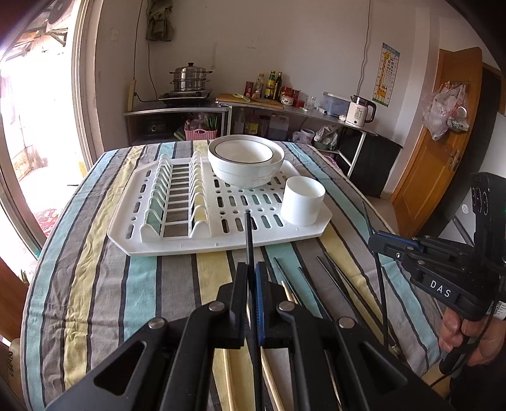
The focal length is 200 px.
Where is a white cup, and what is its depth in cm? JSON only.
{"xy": [303, 201], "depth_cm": 29.1}
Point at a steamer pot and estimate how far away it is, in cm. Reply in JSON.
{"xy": [190, 77], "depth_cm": 102.4}
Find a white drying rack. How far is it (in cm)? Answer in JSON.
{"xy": [177, 243], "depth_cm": 26.5}
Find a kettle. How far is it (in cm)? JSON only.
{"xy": [359, 111], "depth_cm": 107.1}
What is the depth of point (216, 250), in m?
0.270
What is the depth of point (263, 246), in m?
0.297
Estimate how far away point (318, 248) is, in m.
0.307
